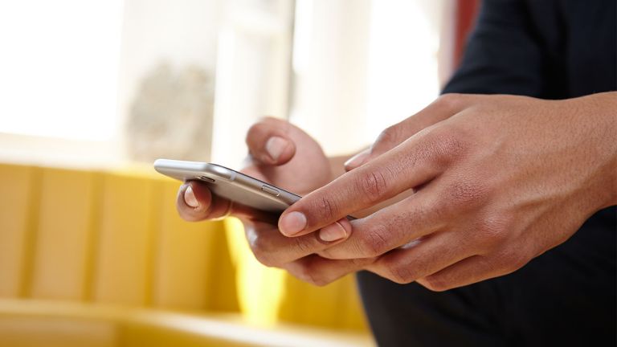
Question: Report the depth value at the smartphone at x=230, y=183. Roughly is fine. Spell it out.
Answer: five hundred thirteen millimetres

